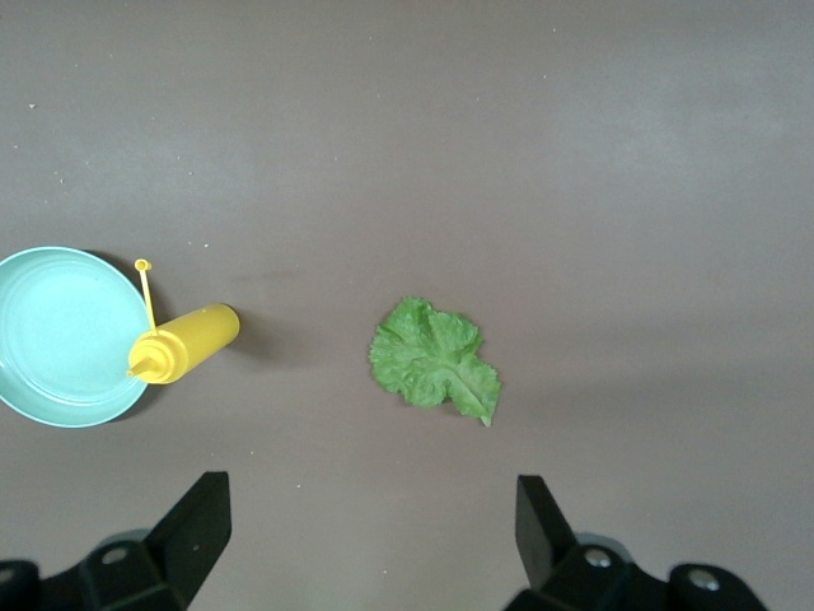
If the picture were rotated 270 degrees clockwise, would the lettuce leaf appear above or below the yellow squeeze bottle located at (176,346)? Above.
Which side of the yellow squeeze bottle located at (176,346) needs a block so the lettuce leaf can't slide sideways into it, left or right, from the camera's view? Right.
